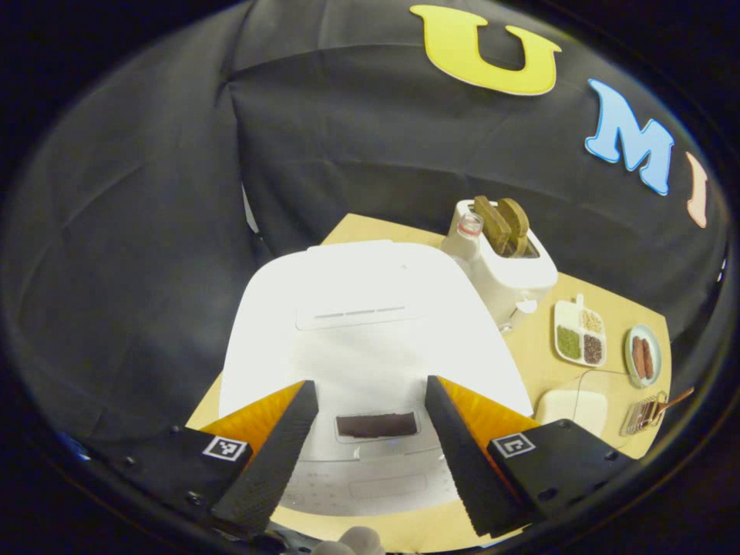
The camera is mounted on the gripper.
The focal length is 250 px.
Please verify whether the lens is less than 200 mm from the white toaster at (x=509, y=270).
No
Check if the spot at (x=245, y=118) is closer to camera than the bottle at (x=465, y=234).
No
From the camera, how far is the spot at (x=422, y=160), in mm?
555 mm
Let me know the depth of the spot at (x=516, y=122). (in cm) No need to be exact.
39 cm
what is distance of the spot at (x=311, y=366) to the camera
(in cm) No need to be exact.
18 cm
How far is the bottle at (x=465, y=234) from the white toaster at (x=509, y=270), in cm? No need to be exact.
9 cm
